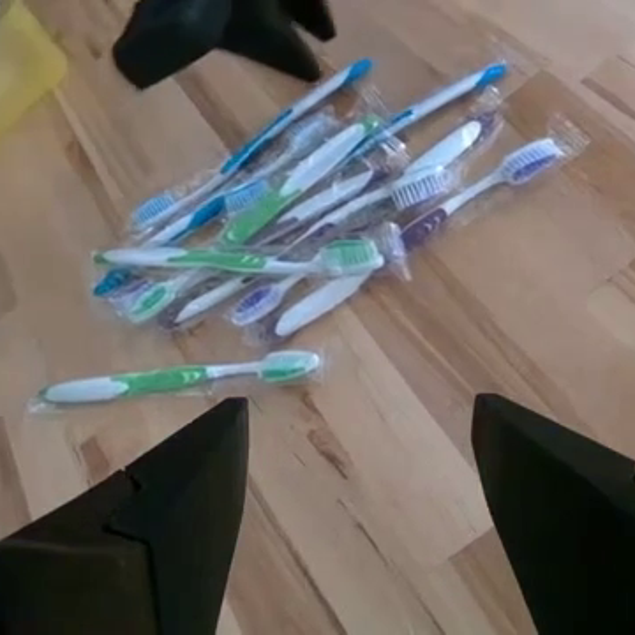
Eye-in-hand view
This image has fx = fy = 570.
**Question:** Forward gap along the gripper's pointing direction between gripper tips and the toothbrush at x=283, y=367 (centimetres)?
**Answer:** Approximately 17.5 centimeters

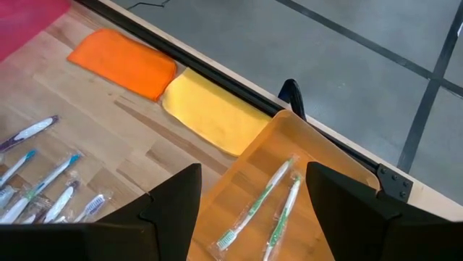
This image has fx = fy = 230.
**Question:** Forward gap along the gripper's pointing direction between gripper tips and the blue-and-white toothbrush at x=15, y=211 (centimetres)?
**Answer:** Approximately 18.2 centimeters

